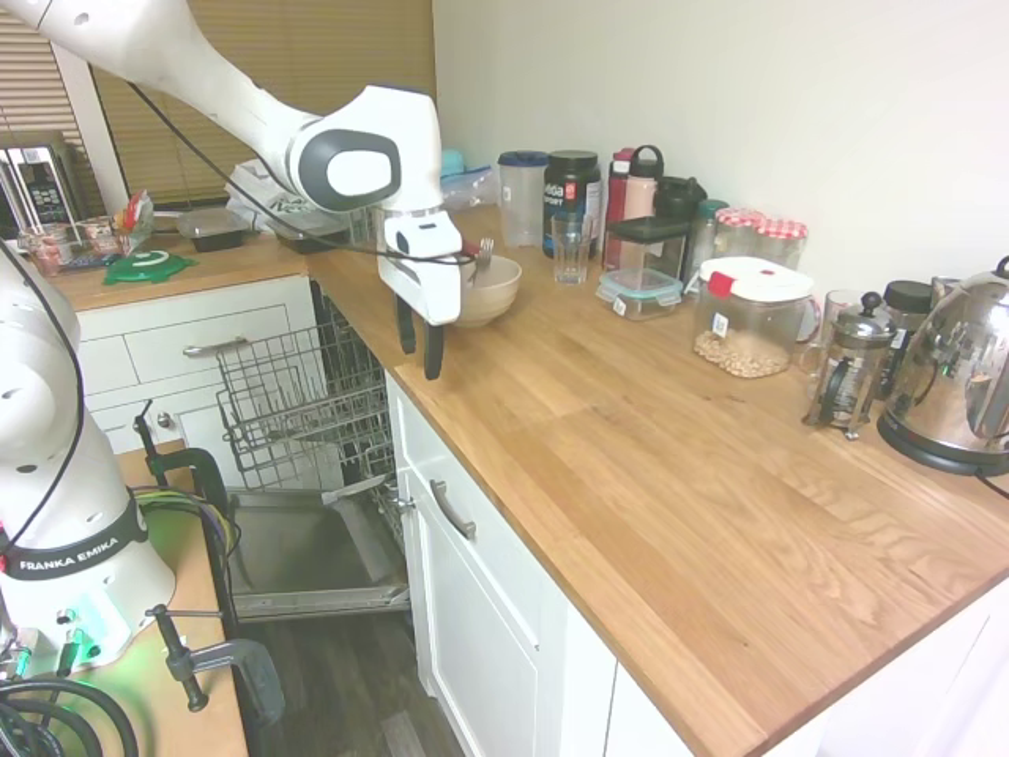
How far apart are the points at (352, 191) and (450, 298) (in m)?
0.159
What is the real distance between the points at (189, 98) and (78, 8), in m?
0.157
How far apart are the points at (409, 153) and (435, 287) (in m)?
0.150
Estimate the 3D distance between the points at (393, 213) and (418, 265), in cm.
7.2
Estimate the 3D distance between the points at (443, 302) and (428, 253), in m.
0.059
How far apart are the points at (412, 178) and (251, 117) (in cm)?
18.8
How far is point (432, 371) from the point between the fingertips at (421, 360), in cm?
4.8
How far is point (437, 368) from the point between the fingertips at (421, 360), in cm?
4.9
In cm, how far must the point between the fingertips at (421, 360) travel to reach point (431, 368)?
5.0
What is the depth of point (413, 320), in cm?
86.7
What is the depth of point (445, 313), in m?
0.724
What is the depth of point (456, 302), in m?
0.726
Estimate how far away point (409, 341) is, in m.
0.877
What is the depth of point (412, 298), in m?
0.769
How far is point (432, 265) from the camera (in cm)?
70.4
